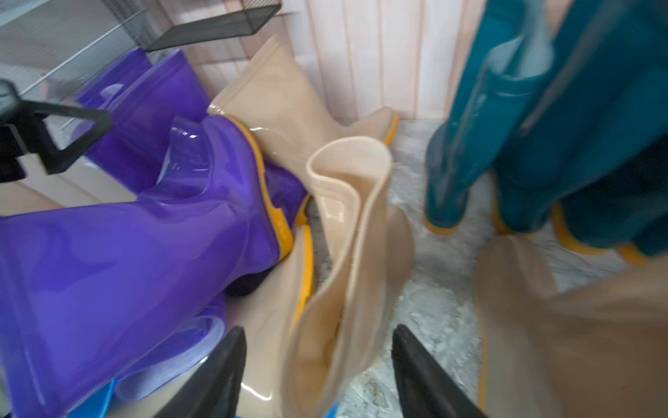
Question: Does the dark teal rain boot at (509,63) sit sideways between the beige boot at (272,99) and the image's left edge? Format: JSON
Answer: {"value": "no"}

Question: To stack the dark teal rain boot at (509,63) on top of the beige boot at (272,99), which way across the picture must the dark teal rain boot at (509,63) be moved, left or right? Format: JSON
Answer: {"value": "left"}

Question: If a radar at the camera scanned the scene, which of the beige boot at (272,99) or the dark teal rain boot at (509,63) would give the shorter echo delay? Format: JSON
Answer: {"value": "the dark teal rain boot"}

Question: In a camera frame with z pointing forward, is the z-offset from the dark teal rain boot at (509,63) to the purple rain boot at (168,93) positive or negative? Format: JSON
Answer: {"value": "positive"}

